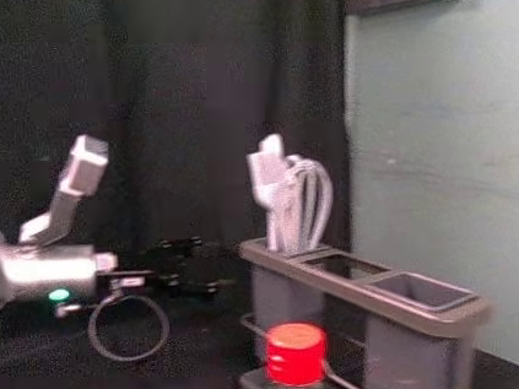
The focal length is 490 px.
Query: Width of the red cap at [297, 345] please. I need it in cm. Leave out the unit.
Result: 2.9
